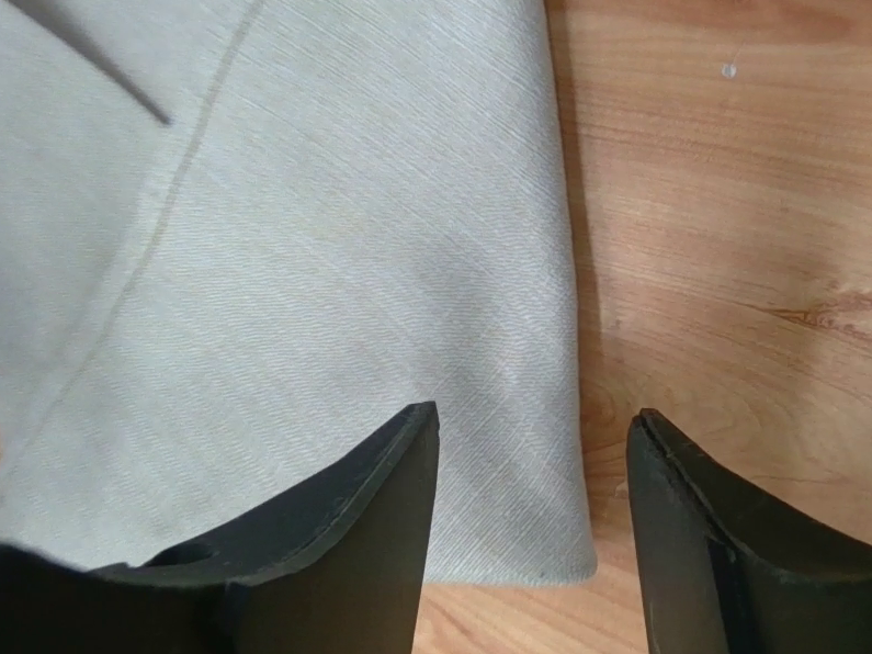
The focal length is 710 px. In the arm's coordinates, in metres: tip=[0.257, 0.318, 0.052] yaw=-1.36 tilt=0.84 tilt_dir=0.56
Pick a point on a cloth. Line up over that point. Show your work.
Cloth: pixel (250, 131)
Spot straight below the gripper: (566, 403)
Error right in the image ≈ -0.099 m
Error up in the image ≈ 0.073 m
Image right, in the arm's axes = (cos(yaw), sin(yaw)) = (cos(-1.36), sin(-1.36)) = (0.209, -0.978)
Image up, in the arm's axes = (-sin(yaw), cos(yaw)) = (0.978, 0.209)
Move = error right · image right + error up · image up = -0.099 · (0.209, -0.978) + 0.073 · (0.978, 0.209) = (0.051, 0.112) m
Target = tip + move = (0.257, 0.318) + (0.051, 0.112) = (0.308, 0.430) m
Length of the move = √(0.051² + 0.112²) = 0.123 m
Lined up before moving (within 0.02 m)? 0.123 ≥ 0.02, so no
